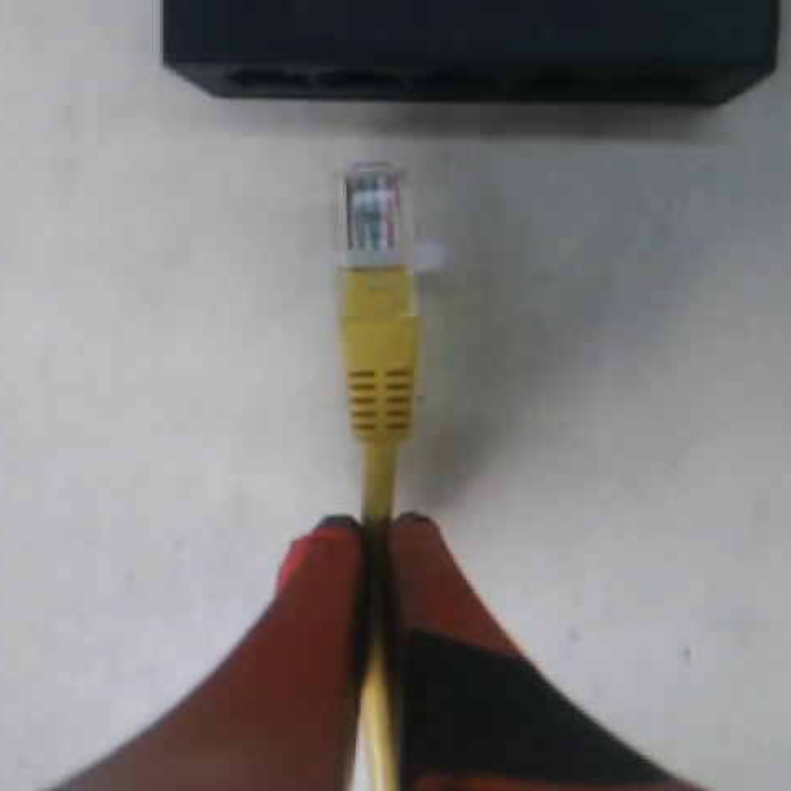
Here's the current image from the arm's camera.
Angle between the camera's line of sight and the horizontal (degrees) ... 79
